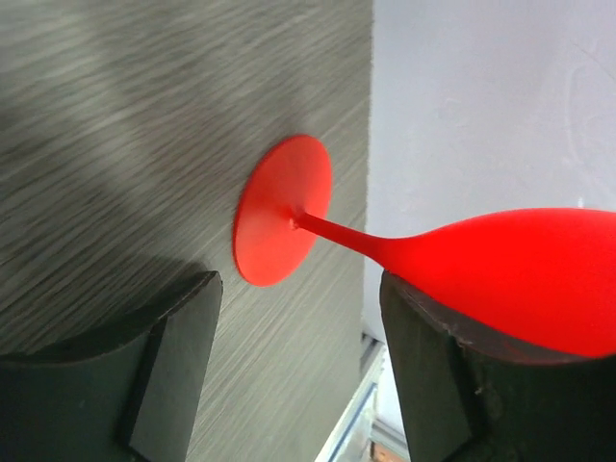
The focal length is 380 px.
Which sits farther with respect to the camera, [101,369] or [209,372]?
[209,372]

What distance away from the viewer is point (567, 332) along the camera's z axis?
0.10 m

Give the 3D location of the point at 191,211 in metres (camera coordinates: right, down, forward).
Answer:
(-0.037, -0.008, 0.126)

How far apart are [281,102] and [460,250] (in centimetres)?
8.6

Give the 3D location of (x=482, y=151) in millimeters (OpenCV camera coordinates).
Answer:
(125, -58, 260)

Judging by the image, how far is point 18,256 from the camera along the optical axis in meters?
0.09

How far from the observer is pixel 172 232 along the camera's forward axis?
123mm

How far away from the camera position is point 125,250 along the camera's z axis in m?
0.11

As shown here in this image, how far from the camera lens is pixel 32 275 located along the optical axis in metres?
0.09

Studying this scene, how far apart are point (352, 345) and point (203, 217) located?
0.977 ft

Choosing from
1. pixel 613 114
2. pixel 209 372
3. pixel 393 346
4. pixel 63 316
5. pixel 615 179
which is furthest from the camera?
pixel 615 179

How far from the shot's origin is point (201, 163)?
12.3cm

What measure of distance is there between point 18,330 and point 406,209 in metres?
0.29

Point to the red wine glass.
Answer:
(481, 260)

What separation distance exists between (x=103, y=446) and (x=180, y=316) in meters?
0.04

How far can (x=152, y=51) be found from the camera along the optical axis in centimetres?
9.5

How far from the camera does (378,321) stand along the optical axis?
488mm
